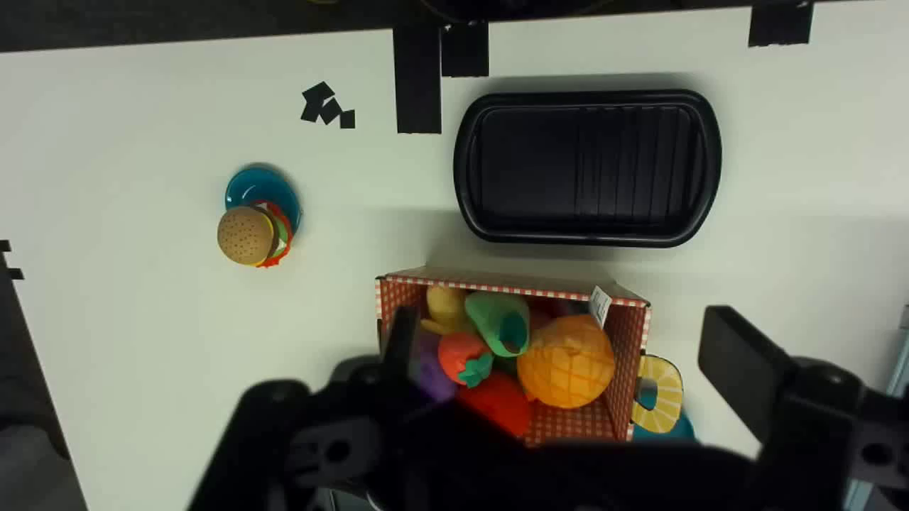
Looking at the picture, what's the actual width of the black tray at column 588, row 165 in inches? A rough figure will do. Return JSON.

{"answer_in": 6}

What's the end-to-end length of the black tray at column 588, row 165 in inches? A rough figure will do. Return JSON.

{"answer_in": 10}

Please tell me the depth of the black tray at column 588, row 165 as seen from the camera. I need it in inches. A rough figure will do. Return JSON.

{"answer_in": 21}

